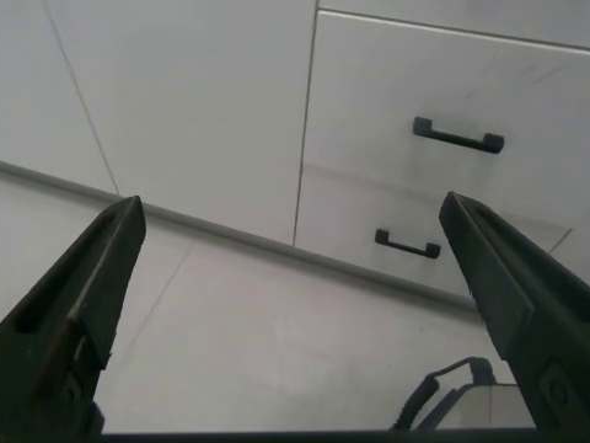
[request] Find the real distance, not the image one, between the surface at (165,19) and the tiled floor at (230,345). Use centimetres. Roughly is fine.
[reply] ~56 centimeters
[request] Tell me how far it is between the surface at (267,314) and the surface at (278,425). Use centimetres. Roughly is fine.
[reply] ~20 centimeters
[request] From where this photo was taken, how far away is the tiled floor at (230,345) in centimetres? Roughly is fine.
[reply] ~76 centimeters
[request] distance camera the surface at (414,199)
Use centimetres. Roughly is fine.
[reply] ~60 centimeters
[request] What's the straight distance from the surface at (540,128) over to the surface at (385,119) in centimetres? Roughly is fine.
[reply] ~17 centimeters
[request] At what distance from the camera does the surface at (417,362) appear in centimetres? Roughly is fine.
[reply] ~76 centimeters
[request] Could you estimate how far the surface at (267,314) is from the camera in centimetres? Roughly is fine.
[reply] ~80 centimeters
